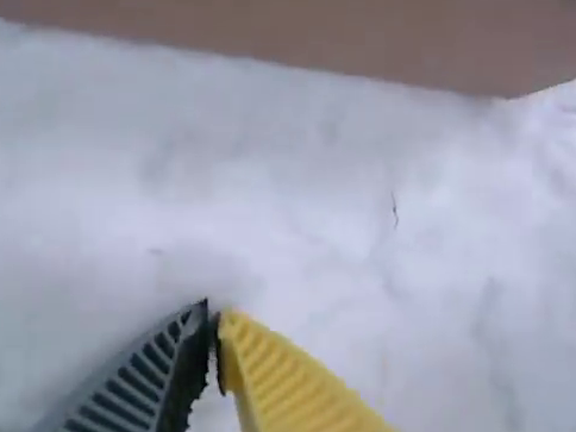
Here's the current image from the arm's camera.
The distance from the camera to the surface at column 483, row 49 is 143 millimetres.
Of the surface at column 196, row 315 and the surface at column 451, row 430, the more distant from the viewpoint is the surface at column 451, row 430.
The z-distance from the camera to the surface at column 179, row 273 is 137 millimetres.
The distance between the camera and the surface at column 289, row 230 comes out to 149 millimetres.
